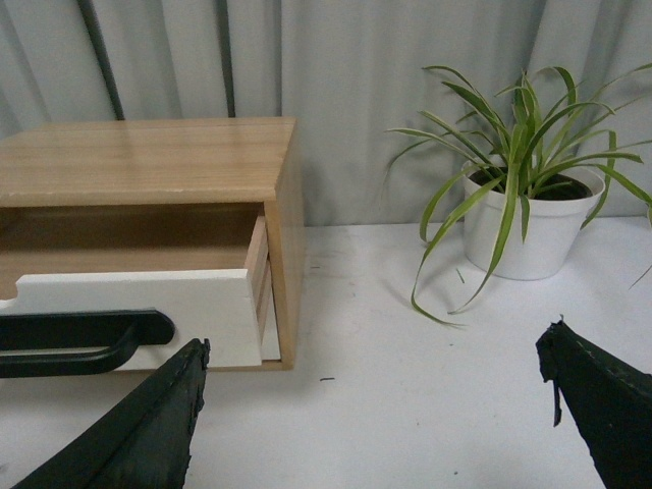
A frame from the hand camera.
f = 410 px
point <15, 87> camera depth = 57 centimetres
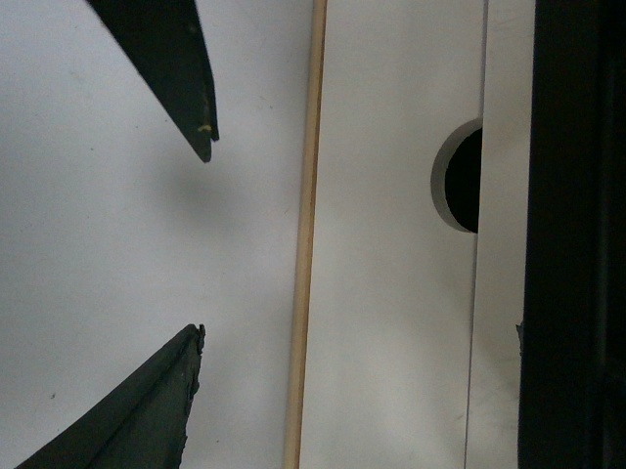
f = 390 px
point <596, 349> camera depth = 7 centimetres
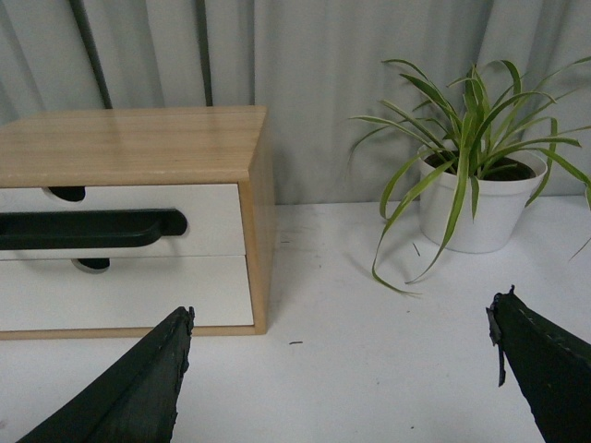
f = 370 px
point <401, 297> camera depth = 50 centimetres
